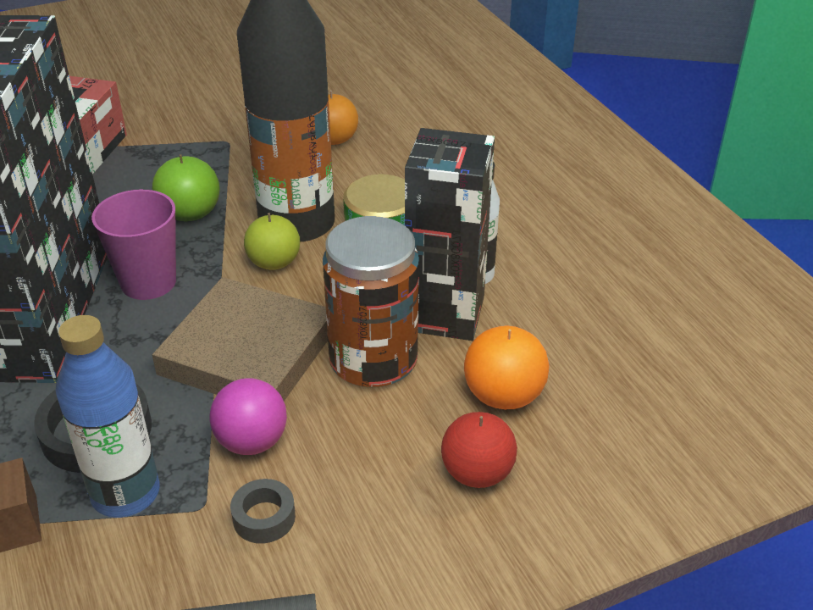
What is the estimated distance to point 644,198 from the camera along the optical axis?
1.197m

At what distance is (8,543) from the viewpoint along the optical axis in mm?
811

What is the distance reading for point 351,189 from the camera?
1.149 meters

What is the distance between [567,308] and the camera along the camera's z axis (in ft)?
3.428

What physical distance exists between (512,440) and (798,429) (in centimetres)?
27.6

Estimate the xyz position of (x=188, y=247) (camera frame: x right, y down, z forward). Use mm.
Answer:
(-242, -64, 1122)

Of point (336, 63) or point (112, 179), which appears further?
point (336, 63)

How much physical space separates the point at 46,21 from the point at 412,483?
0.537 metres

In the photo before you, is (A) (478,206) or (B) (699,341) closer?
(A) (478,206)

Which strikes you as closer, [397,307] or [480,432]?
[480,432]

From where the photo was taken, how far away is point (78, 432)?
2.546ft

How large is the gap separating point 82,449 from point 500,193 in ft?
1.987

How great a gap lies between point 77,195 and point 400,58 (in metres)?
0.616

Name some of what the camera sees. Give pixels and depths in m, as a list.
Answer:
- jar (372,300): 0.881 m
- bottle (105,421): 0.768 m

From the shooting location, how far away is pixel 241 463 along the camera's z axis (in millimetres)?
886

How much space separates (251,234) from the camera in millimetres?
1063

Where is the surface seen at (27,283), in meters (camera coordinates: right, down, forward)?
(-0.331, -0.019, 0.882)

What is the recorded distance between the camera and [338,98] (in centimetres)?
125.9
